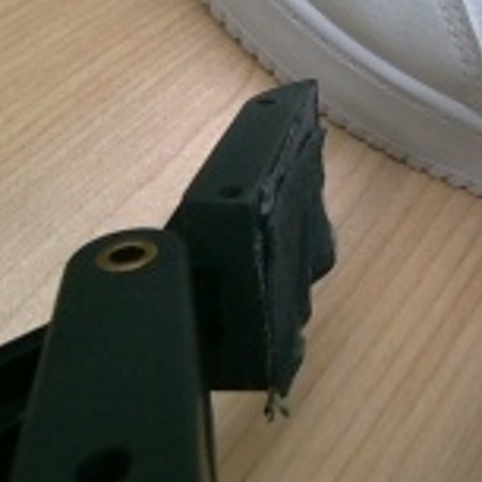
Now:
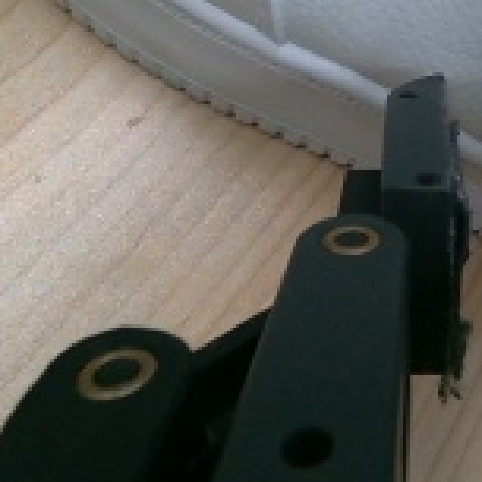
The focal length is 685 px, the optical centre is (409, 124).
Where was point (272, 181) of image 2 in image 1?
[459, 226]
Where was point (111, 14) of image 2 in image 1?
[331, 91]
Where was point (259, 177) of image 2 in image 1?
[450, 224]
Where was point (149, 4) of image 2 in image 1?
[370, 85]
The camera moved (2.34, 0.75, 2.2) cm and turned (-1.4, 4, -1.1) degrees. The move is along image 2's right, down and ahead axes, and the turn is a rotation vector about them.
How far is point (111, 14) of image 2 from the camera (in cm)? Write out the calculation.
Match in image 1: (331, 91)
Lens distortion: small
Without the rotation = (331, 91) rotated by (1.4, -4, 1.1) degrees = (283, 72)
Shift in x = 283 - 111 = 172 px
Pixels from centre = 283 - 409 = -126 px
Depth = (focal length × move right - pixels from centre × move ahead) / shift = (685 × 2.34 - (-126) × 2.2) / 172 = (1602.9 - (-277.2)) / 172 = 1880.1 / 172 = 10.9 cm
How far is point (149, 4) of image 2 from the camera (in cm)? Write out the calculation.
Match in image 1: (370, 85)
Lens distortion: small
Without the rotation = (370, 85) rotated by (1.4, -4, 1.1) degrees = (323, 67)
Shift in x = 323 - 149 = 174 px
Pixels from centre = 323 - 409 = -86 px
Depth = (focal length × move right - pixels from centre × move ahead) / shift = (685 × 2.34 - (-86) × 2.2) / 174 = (1602.9 - (-189.2)) / 174 = 1792.1 / 174 = 10.3 cm
